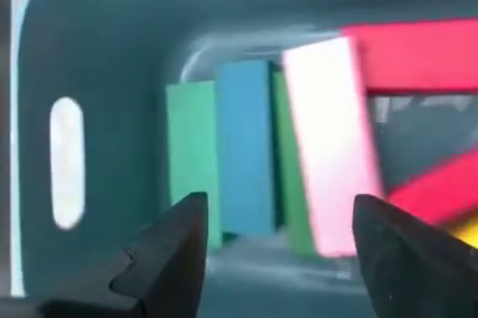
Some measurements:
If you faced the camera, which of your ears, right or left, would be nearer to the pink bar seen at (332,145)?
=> left
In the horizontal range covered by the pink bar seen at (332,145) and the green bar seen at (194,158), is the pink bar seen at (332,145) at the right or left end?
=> right
